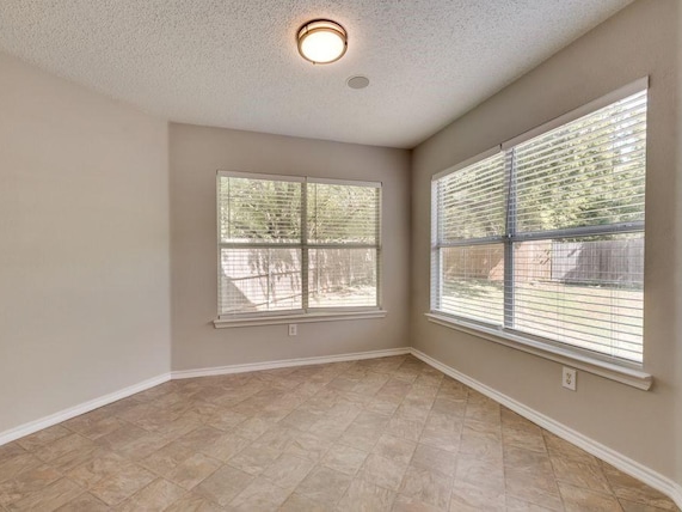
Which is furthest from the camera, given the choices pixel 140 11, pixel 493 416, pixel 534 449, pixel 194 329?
pixel 194 329

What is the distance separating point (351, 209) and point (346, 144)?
29.9 inches

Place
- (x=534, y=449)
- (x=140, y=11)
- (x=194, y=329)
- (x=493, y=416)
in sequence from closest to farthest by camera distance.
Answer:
(x=140, y=11) → (x=534, y=449) → (x=493, y=416) → (x=194, y=329)

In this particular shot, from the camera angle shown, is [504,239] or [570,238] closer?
[570,238]

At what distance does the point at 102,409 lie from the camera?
8.12 feet

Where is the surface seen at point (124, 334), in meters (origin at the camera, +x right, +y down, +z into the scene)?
(-1.90, 0.69, 2.72)

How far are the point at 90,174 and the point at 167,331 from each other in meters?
1.56

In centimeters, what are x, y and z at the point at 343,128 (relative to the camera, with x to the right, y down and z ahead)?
(2, -131, 330)

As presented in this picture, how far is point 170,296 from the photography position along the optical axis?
122 inches

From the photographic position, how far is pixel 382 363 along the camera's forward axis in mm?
3611

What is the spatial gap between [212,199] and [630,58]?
3259mm

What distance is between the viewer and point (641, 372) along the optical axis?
5.70 feet

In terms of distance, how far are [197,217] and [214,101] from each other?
1.11m

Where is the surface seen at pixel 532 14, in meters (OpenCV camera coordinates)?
(1.06, -1.34, 1.82)

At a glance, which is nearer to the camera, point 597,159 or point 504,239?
point 597,159

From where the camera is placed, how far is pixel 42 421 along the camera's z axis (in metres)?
2.18

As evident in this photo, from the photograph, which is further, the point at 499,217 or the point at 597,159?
the point at 499,217

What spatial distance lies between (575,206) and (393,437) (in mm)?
1891

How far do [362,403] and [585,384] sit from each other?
1.52m

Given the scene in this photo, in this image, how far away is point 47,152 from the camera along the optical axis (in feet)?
7.31

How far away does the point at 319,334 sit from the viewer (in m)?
3.59

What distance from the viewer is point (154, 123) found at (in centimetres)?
298

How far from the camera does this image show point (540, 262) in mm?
2327
